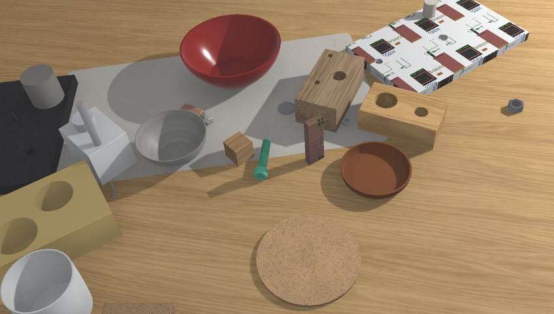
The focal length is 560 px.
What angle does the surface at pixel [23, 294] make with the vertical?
2 deg

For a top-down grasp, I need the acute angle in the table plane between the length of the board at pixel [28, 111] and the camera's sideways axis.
86 deg

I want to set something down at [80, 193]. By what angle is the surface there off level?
0 deg

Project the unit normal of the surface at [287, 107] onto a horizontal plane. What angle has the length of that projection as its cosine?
90 deg

